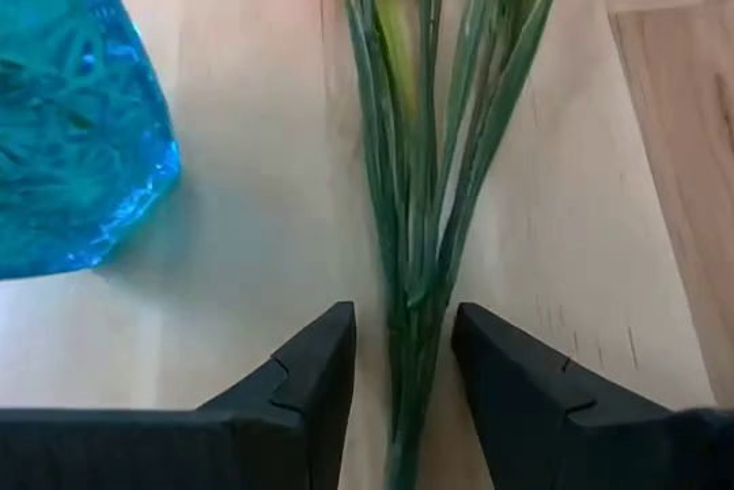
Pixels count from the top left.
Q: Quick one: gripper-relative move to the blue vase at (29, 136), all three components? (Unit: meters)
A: left by 0.071, up by 0.048, back by 0.018
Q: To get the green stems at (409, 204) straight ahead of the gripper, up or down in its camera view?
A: up
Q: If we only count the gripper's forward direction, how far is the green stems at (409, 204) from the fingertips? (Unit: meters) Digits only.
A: 0.014
